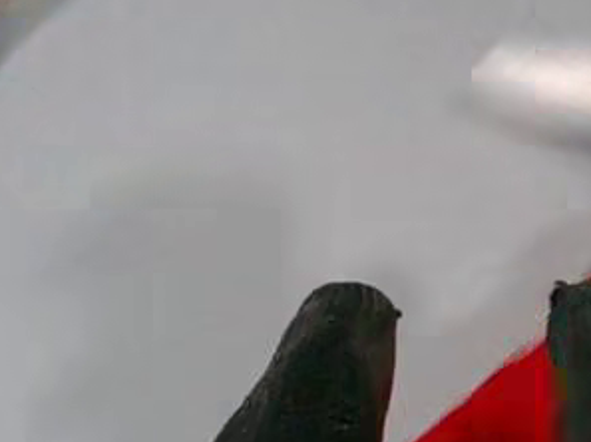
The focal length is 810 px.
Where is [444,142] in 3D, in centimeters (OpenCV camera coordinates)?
(4.9, -2.6, 25.8)

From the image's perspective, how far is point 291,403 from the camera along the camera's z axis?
0.238 feet

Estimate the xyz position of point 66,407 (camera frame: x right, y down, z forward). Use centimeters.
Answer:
(-5.1, 4.2, 18.8)

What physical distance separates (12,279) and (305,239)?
77 mm

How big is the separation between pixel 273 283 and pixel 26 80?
0.422ft

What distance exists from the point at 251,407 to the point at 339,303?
2.2cm

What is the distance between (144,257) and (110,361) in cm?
3.5

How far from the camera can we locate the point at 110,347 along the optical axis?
0.656 feet

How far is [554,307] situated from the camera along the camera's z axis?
0.097m

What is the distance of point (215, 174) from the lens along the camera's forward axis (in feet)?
0.811

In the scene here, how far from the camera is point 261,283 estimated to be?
21.4 cm

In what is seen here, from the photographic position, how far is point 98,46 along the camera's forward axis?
30.3 cm

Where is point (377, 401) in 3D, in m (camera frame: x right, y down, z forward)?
(0.008, 0.018, 0.079)

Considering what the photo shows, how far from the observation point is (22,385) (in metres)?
0.193

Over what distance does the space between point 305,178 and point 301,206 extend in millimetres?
13

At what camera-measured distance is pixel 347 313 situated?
0.091 m

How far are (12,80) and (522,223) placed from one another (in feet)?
0.586

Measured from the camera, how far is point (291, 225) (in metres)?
0.230
